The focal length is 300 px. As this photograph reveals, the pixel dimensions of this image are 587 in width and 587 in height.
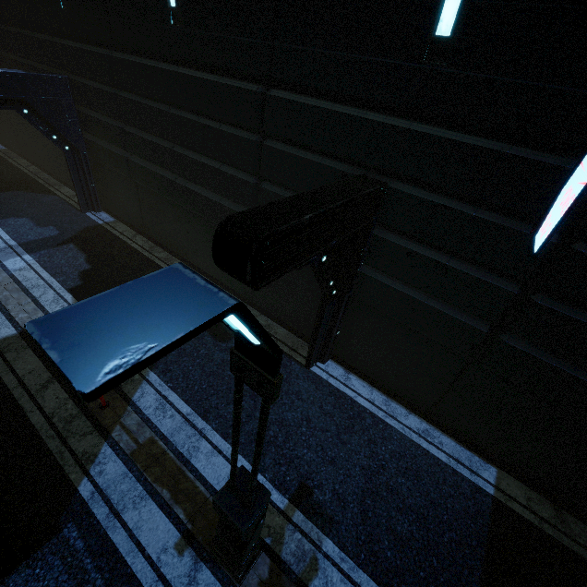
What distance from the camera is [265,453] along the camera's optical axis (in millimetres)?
6106

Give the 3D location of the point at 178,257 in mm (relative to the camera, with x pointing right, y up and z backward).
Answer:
(-4391, 1410, -11296)

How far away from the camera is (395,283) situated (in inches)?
245

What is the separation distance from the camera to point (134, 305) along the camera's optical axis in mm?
979

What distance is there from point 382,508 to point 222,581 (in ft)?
9.88

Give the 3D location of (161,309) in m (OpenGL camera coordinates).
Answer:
(-0.44, -0.05, -0.99)

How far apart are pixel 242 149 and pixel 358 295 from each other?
14.6 ft

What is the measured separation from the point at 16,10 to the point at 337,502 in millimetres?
19004

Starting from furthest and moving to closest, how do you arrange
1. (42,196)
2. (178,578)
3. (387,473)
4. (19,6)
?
(42,196), (19,6), (387,473), (178,578)

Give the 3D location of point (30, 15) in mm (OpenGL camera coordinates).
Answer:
(-9332, 9907, -10489)

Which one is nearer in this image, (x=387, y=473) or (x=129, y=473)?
(x=129, y=473)

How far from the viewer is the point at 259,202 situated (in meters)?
7.46

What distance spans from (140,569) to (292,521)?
2.43m

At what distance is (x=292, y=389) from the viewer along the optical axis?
292 inches

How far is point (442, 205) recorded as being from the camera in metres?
5.02

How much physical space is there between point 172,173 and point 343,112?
609 cm

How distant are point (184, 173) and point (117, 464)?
24.6 feet

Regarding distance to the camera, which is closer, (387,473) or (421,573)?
(421,573)

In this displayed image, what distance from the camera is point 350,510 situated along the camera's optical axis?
552cm

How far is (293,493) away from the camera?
5615 millimetres

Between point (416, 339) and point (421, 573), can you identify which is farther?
point (416, 339)

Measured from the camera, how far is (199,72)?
22.9 ft

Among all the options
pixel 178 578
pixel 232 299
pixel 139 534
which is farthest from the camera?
pixel 139 534
